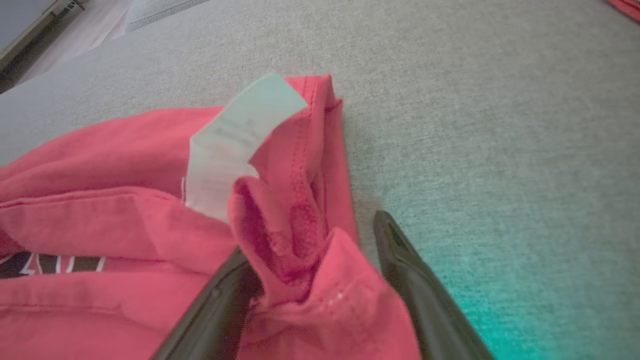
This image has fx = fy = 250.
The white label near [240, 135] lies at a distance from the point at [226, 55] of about 118mm.
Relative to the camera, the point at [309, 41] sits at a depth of 156mm.
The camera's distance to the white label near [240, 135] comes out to 92mm.
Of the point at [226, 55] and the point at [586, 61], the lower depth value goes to the point at [586, 61].
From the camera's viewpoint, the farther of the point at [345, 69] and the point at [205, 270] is the point at [345, 69].
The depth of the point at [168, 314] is 91mm.
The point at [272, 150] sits 96mm from the camera.
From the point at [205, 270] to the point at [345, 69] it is 123mm.
